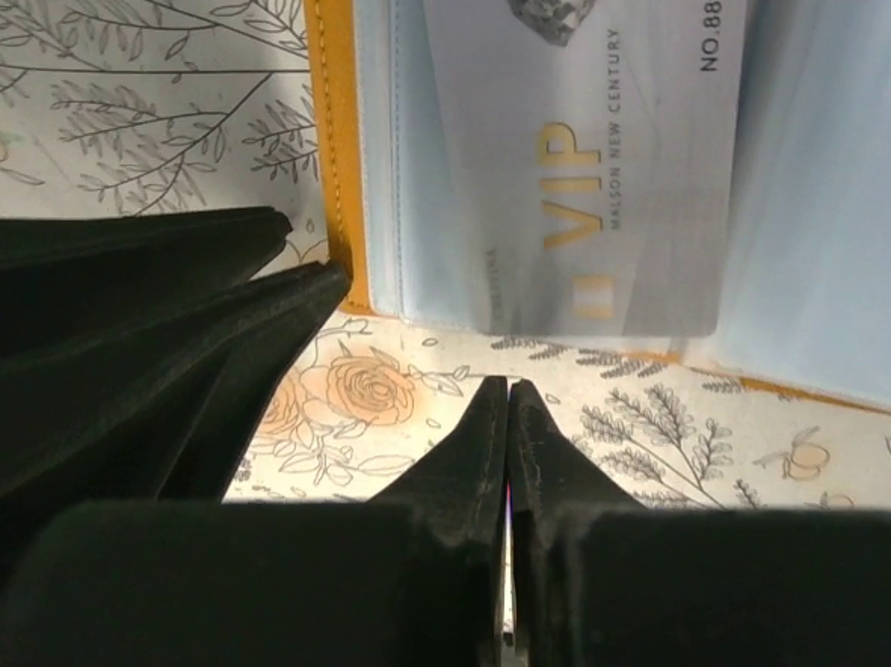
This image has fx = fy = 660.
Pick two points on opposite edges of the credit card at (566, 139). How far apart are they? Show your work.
Real size ~ 5.4 cm
Opposite edges: (446, 139), (733, 139)
Size in the image = 733 - 446 = 287 px
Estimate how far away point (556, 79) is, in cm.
11.7
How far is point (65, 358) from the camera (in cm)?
9.7
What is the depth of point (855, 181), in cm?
12.3
